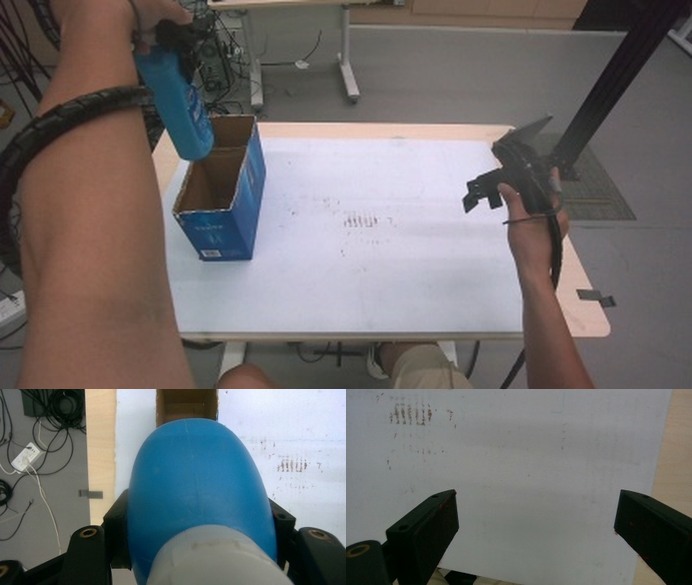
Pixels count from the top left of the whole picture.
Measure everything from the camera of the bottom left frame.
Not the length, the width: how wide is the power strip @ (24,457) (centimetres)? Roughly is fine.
10
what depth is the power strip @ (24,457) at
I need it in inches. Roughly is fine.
48
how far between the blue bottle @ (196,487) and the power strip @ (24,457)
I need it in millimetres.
1570
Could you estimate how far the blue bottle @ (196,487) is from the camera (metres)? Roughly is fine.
0.07
